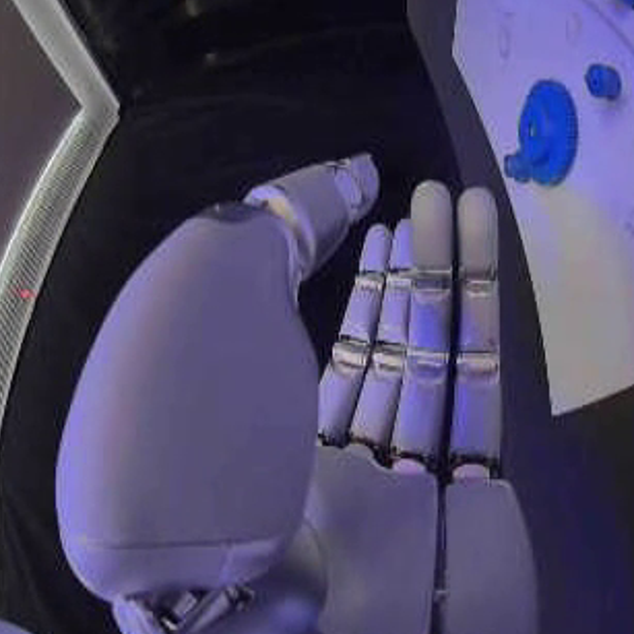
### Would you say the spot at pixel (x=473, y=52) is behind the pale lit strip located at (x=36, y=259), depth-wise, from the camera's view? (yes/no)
no

